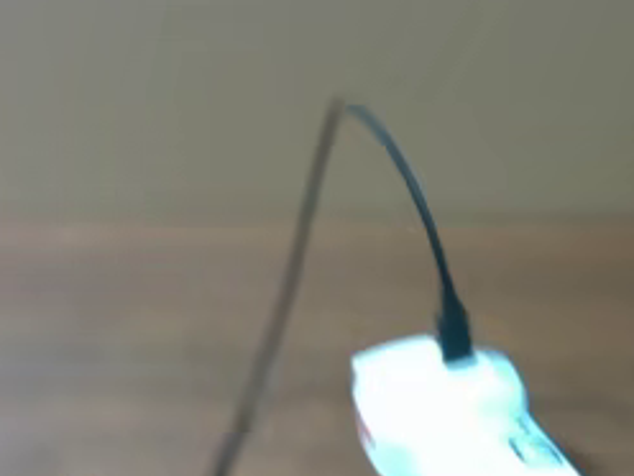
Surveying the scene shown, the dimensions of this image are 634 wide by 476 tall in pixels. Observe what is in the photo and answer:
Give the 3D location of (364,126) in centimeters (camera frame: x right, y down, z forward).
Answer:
(3.8, -8.5, 64.0)

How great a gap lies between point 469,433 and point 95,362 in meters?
0.268

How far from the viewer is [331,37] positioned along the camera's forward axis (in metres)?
0.617

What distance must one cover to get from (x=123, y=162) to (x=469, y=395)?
44.7cm

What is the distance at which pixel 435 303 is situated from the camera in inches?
20.91

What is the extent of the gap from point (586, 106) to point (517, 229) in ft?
0.347

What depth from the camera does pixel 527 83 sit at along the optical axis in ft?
1.931

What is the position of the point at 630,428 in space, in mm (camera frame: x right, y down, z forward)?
(154, 94, 388)

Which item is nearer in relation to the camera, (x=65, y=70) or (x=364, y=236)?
(x=364, y=236)

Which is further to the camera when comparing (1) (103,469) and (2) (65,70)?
(2) (65,70)

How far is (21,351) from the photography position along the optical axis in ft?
1.807

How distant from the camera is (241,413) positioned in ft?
1.494

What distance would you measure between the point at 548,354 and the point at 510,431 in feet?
0.385

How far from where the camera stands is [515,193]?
2.065ft

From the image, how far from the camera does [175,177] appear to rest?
70.5 centimetres

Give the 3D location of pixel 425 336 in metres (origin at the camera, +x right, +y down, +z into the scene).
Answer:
(0.066, 0.059, 0.497)

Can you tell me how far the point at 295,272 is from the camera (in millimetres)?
599

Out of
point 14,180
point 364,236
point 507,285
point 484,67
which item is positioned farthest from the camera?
point 14,180

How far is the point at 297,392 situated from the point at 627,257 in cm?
24.9

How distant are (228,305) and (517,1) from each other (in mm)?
286

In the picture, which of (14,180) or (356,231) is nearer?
(356,231)

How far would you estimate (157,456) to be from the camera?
1.421 ft

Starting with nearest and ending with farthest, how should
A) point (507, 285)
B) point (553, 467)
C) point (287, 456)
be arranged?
1. point (553, 467)
2. point (287, 456)
3. point (507, 285)
